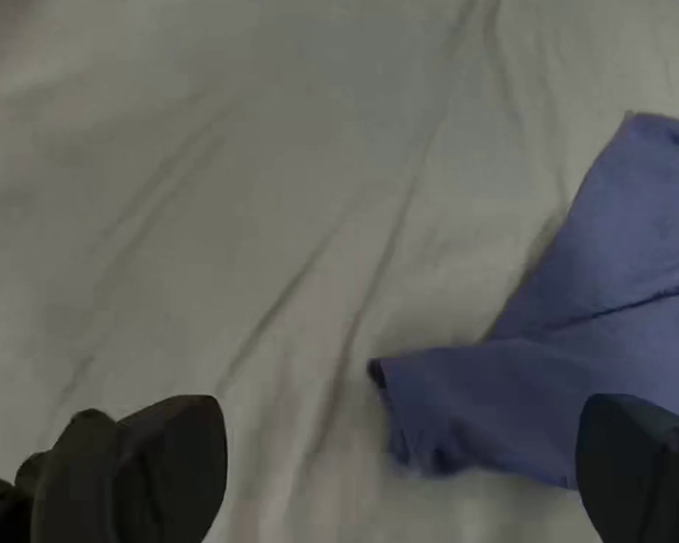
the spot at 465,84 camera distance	287mm
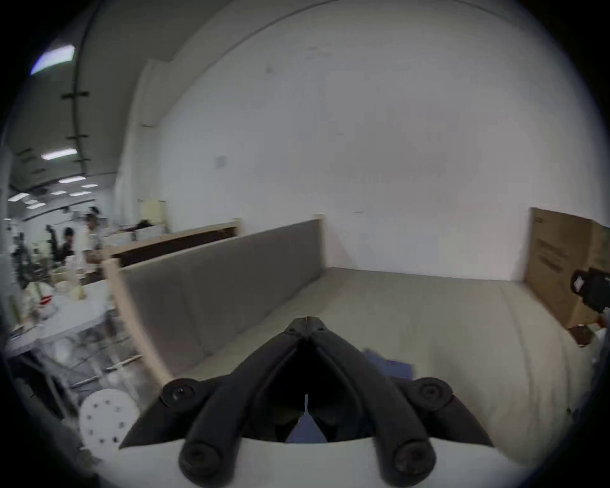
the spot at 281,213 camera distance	1430mm
